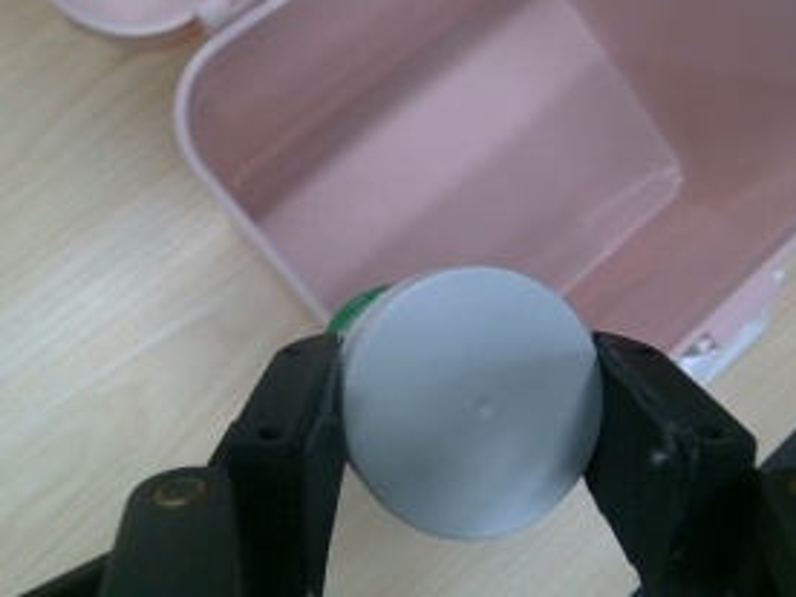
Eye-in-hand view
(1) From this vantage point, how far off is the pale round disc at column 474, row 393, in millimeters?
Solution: 92 mm, roughly.
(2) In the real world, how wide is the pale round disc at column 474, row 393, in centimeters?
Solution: roughly 3.9 cm
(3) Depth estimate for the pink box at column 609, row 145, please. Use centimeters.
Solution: 32.9 cm from the camera.
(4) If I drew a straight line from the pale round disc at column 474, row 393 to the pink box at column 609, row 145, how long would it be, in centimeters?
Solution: I get 28.0 cm.
